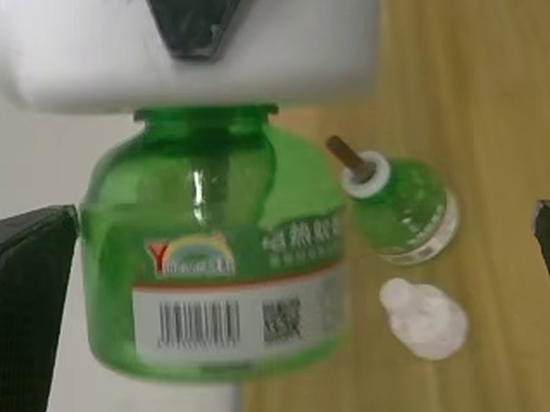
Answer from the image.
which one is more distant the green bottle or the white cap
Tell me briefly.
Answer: The white cap.
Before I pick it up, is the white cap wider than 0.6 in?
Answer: Yep
